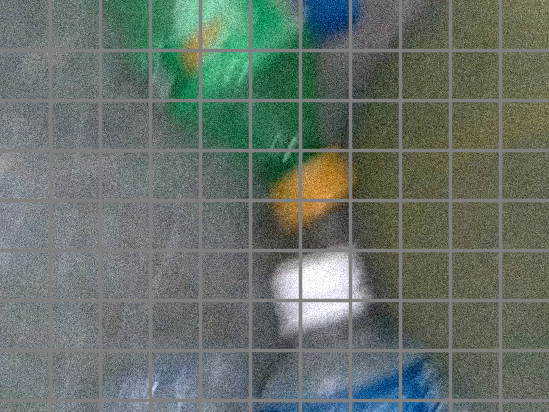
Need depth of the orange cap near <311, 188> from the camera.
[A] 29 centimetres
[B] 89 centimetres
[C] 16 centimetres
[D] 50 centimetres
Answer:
[A] 29 centimetres
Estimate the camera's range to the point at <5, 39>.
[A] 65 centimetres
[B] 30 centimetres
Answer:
[B] 30 centimetres
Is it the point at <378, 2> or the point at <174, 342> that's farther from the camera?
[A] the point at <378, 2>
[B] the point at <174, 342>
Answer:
[A] the point at <378, 2>
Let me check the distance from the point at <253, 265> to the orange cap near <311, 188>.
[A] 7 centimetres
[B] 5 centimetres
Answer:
[B] 5 centimetres
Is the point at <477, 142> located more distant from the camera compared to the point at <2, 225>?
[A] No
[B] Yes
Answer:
[A] No
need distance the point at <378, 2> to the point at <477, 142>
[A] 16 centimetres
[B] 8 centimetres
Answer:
[A] 16 centimetres
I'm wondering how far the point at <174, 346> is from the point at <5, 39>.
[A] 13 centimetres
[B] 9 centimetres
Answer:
[A] 13 centimetres
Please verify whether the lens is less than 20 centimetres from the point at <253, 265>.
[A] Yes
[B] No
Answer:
[B] No
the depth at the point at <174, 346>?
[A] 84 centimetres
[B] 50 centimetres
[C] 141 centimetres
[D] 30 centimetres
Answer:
[D] 30 centimetres
